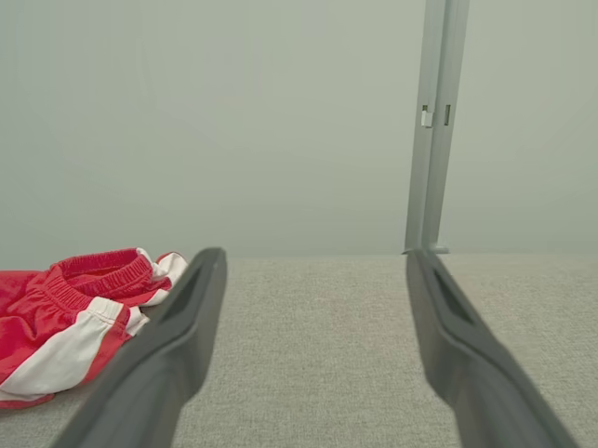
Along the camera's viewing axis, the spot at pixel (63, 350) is thirty centimetres out.
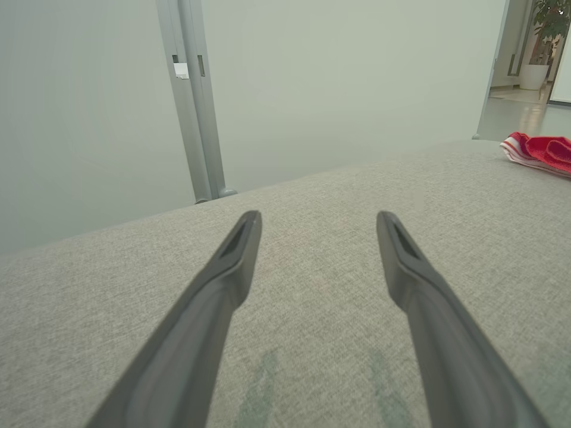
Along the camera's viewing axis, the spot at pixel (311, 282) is seventeen centimetres out.
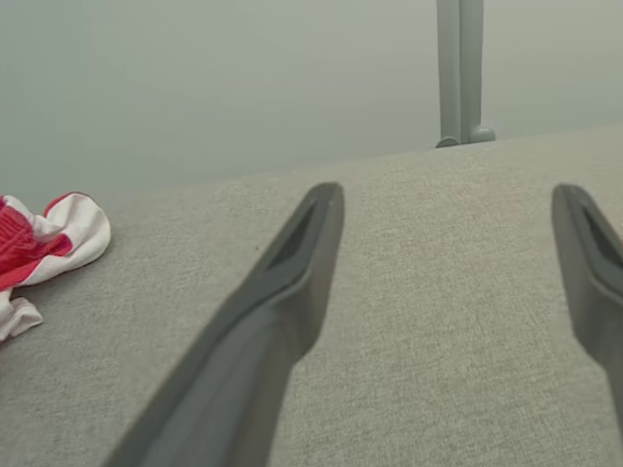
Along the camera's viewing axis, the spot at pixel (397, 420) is twenty-three centimetres out.
